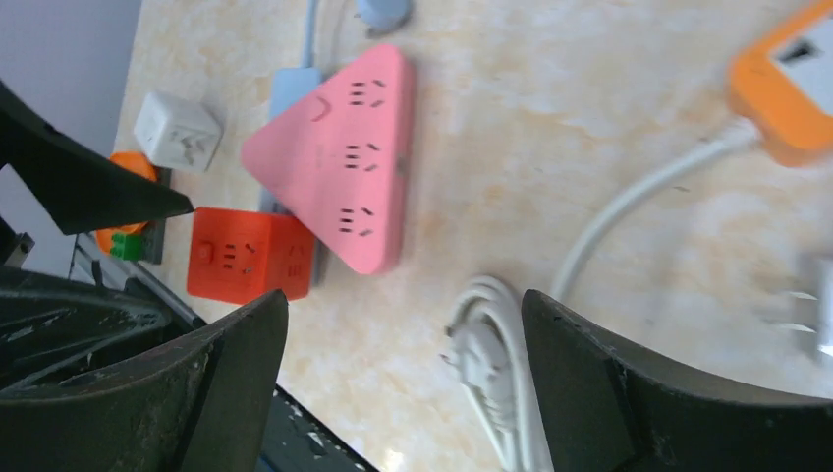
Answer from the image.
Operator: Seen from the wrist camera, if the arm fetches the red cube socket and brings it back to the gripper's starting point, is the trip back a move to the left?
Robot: no
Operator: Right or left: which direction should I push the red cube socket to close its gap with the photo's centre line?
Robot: right
